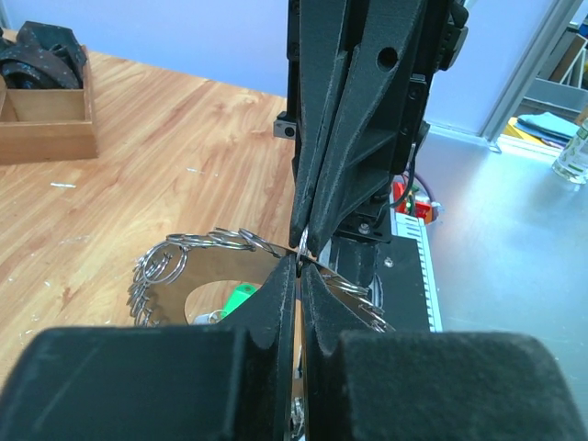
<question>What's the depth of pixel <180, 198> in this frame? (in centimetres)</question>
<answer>41.7 centimetres</answer>
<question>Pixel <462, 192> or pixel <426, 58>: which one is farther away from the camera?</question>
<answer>pixel <462, 192></answer>
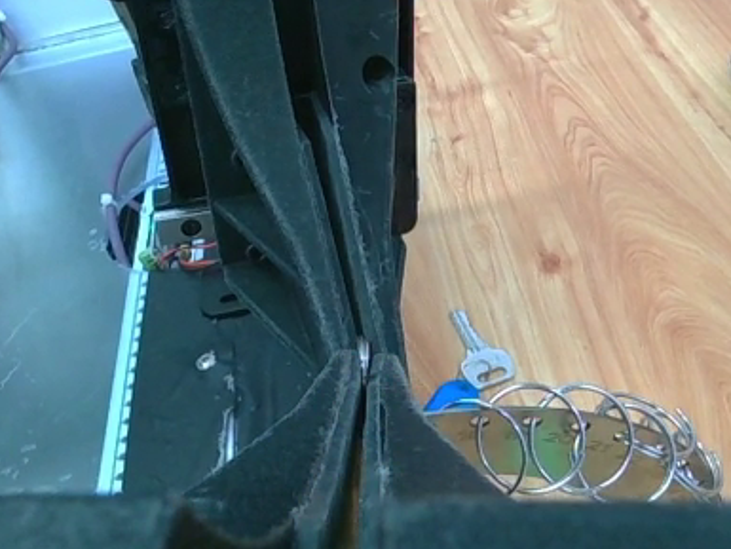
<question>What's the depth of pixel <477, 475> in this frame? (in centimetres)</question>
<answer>8.6 centimetres</answer>
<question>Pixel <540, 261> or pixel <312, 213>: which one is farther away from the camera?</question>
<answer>pixel <540, 261></answer>
